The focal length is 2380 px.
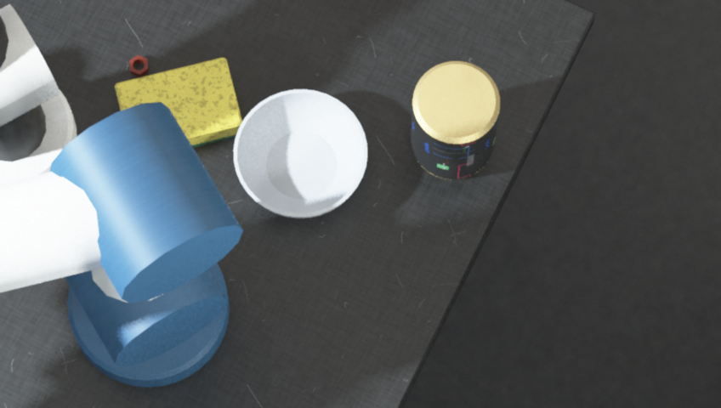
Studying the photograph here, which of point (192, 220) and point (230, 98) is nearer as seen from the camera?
point (192, 220)

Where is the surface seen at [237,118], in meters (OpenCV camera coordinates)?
(-0.108, -0.075, 2.092)

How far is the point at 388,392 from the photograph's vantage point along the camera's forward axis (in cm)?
205.3

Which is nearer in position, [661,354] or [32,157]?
[32,157]

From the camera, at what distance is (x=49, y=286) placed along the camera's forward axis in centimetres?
208.1

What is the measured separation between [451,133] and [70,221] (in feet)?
1.256

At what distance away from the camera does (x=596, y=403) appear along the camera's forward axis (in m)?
2.664

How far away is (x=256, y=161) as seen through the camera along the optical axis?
210.2 centimetres

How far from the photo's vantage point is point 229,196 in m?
2.104

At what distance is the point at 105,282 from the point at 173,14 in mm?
357

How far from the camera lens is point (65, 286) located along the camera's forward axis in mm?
2081

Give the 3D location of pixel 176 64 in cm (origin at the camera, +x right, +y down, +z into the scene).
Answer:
(-16.5, -12.6, 214.0)

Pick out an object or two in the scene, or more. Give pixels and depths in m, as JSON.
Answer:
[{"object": "bowl", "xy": [300, 153], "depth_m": 2.111}, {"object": "can", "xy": [454, 120], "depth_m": 2.007}]

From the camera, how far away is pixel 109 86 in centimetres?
213.4

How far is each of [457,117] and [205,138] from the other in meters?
0.239

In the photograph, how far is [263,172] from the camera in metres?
2.104

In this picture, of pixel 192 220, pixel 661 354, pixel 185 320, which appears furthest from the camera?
pixel 661 354

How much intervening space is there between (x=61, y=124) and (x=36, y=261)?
1.082 feet
